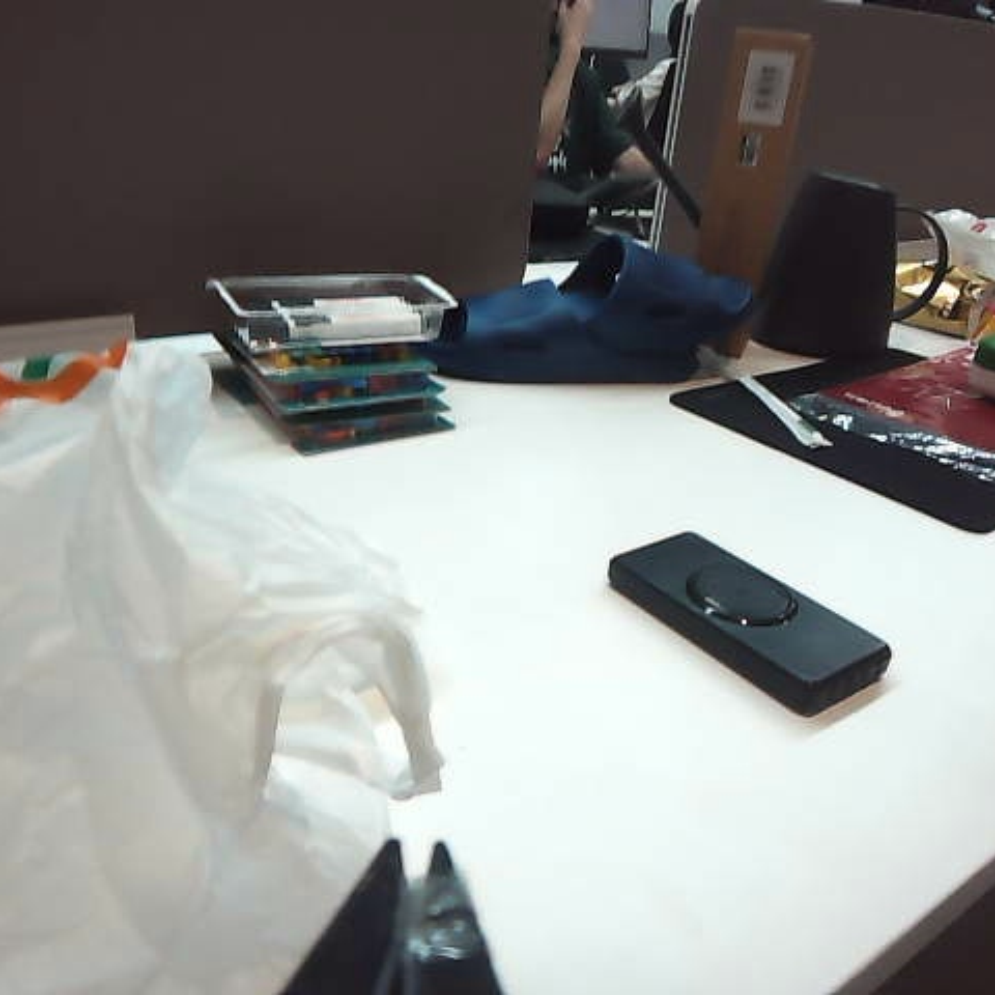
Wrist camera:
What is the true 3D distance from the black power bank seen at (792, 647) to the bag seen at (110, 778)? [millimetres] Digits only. 317
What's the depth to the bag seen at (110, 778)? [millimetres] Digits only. 265
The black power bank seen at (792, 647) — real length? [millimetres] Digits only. 140
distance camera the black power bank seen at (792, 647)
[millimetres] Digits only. 459
